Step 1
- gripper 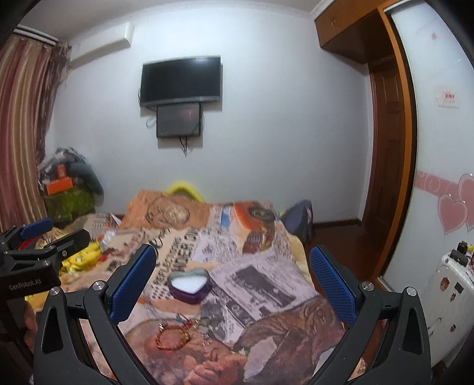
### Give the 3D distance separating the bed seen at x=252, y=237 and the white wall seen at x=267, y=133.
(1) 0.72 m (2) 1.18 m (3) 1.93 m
2

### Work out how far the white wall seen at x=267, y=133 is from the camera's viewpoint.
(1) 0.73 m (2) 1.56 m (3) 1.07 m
2

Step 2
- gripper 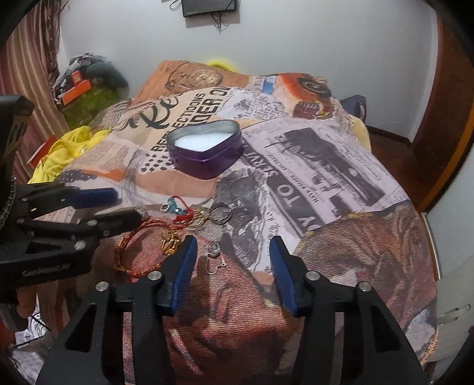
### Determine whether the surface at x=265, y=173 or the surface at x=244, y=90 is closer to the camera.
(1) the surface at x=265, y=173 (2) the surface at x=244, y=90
1

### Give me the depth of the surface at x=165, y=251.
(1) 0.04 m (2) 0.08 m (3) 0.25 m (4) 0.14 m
4

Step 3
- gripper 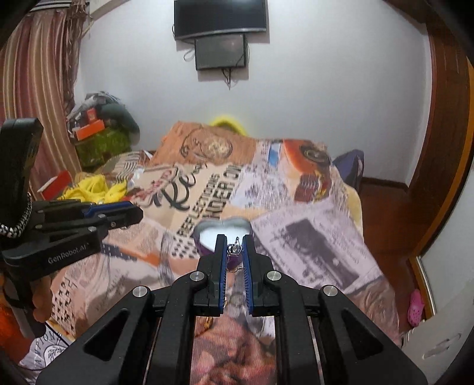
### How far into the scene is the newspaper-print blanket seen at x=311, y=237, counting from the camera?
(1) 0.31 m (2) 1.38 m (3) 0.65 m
1

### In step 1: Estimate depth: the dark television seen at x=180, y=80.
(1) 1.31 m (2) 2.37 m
1

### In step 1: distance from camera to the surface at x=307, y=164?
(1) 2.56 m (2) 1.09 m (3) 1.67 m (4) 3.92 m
3

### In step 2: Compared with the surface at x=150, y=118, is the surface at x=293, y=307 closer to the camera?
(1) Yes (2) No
1

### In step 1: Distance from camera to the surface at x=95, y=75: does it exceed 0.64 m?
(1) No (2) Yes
2

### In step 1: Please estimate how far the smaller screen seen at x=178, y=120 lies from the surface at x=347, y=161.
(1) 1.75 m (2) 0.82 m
1

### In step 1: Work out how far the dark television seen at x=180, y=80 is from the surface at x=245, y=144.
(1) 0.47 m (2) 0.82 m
2

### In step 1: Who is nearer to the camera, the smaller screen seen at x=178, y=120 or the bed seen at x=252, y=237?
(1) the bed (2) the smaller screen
1

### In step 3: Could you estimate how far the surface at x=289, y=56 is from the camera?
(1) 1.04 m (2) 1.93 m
1

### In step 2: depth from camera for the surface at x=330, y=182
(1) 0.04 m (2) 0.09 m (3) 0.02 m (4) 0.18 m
4

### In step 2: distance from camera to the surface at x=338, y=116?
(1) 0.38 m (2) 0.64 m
1

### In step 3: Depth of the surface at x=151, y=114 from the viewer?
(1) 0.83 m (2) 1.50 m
2

